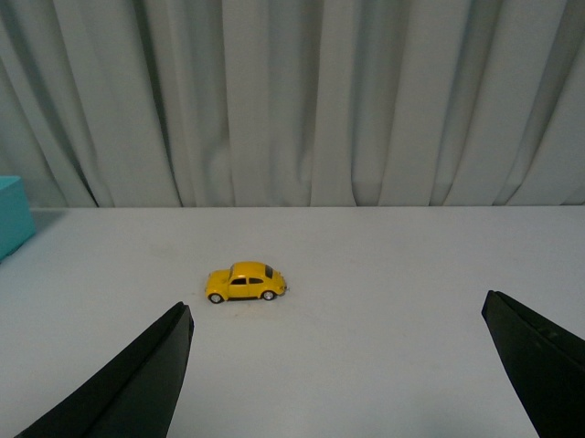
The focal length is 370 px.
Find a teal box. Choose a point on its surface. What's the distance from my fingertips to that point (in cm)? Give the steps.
Where the fingertips would meet: at (321, 305), depth ≈ 10.0 cm
Teal box: at (16, 225), depth ≈ 58.0 cm
Forward = object depth − fingertip depth = 58.0 − 10.0 = 48.0 cm
Right of the fingertips ≈ -45.2 cm
Down from the fingertips ≈ -1.9 cm
Total distance = √(forward² + right² + down²) = √(48.0² + (-45.2)² + (-1.9)²) = 66.0 cm
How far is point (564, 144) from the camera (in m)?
0.58
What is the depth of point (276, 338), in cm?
42.1
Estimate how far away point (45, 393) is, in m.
0.36
